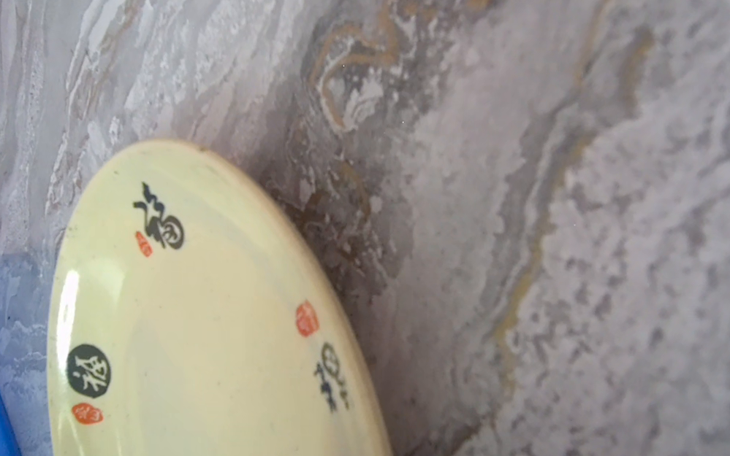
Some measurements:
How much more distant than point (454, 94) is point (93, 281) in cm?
Roughly 6.9 cm farther from the camera.
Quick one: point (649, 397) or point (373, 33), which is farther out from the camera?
It would be point (373, 33).
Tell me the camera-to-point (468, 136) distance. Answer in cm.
8.9 cm from the camera.
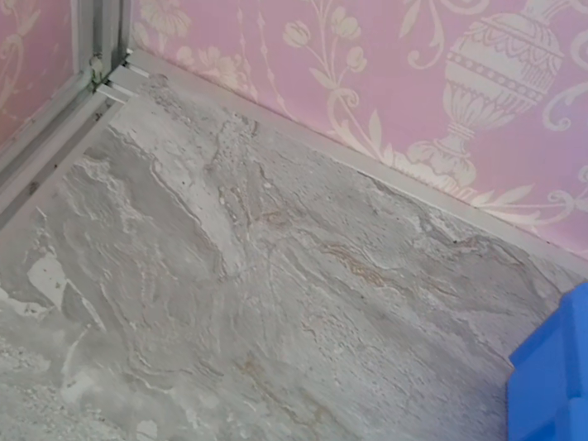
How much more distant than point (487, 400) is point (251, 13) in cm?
Roughly 8.6 cm farther from the camera.
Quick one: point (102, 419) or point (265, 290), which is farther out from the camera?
It would be point (265, 290).
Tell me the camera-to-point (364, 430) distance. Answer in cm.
34.5 cm from the camera.
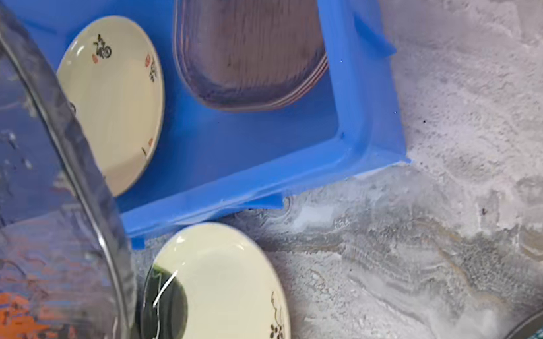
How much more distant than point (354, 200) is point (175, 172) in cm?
Roughly 9.9 cm farther from the camera.
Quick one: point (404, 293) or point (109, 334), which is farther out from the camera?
It would be point (404, 293).
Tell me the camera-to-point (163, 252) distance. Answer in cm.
37.4 cm from the camera.
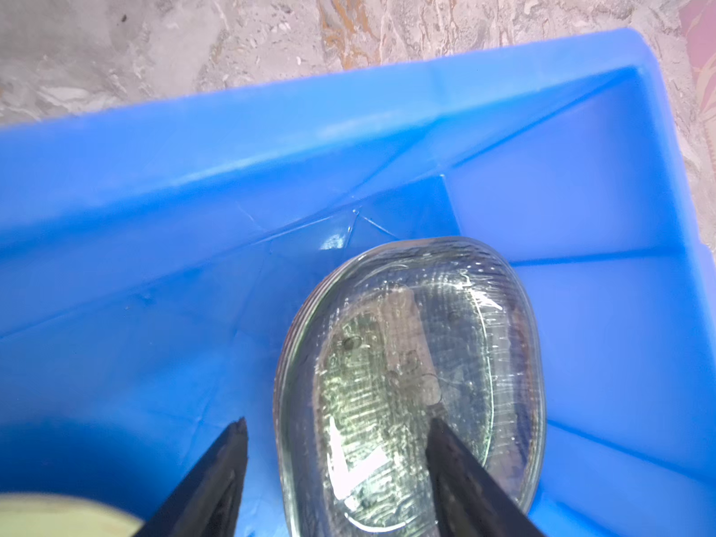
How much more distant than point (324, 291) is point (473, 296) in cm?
Roughly 3.8 cm farther from the camera.
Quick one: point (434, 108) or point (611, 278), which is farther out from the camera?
It would be point (611, 278).
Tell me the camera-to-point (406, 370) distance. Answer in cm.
13.5 cm from the camera.
